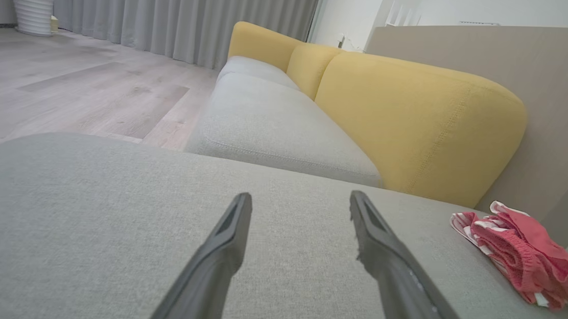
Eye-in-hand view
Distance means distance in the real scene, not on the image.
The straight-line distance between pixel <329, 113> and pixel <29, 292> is 131 cm.
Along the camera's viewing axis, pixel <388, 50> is 152 cm out.
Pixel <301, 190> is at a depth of 41 cm.
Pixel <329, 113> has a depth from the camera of 136 cm.
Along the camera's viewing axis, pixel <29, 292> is 17 cm out.
